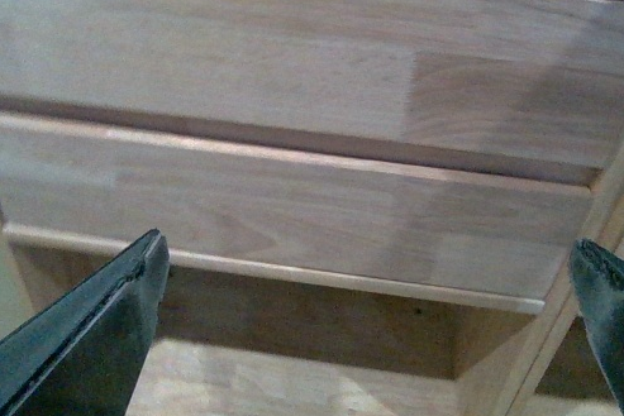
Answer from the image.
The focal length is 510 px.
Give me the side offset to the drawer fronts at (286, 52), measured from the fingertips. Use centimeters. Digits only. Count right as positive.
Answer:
-3.5
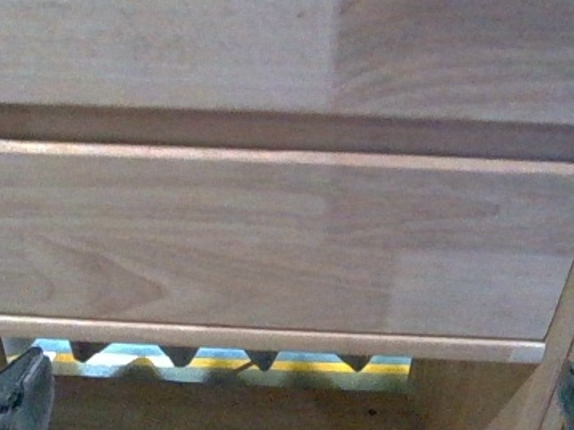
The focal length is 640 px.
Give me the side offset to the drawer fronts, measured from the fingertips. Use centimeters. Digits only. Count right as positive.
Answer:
-5.9
